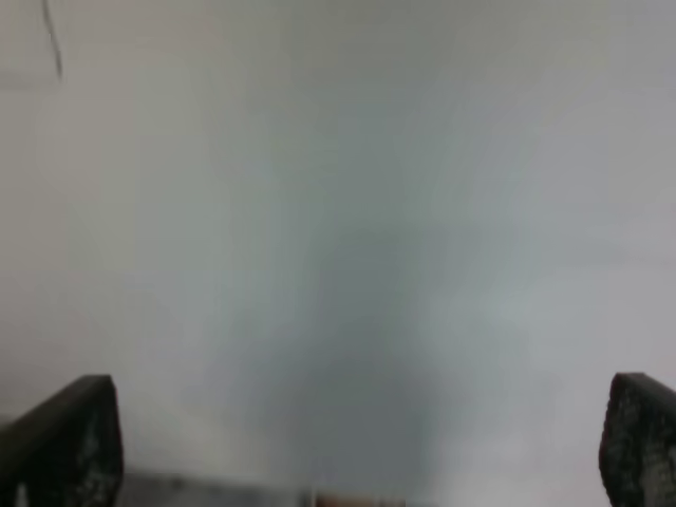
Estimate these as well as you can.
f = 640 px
1. Depth estimate for pixel (95, 151), please. In inches, please.
Approximately 11.3 inches
2. If I'm looking through this camera, how far away is pixel (91, 304), in inches?
Approximately 12.4 inches
3. Estimate depth: pixel (518, 237). In inches, please.
Approximately 11.3 inches
